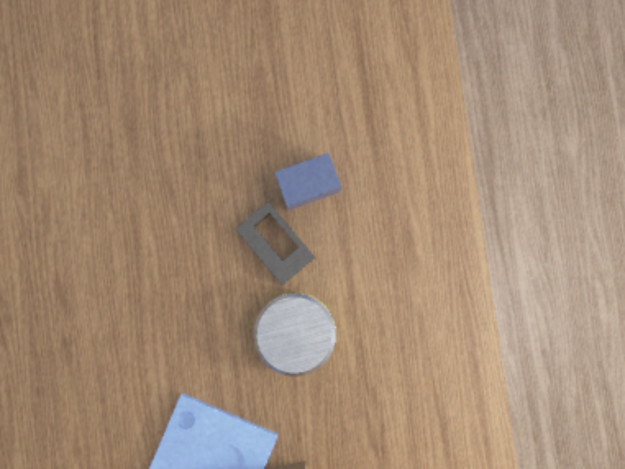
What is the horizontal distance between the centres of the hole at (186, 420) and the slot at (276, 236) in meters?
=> 0.214 meters
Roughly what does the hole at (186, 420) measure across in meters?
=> 0.019 meters
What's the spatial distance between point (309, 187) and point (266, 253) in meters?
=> 0.086 meters
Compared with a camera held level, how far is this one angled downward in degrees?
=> 86°
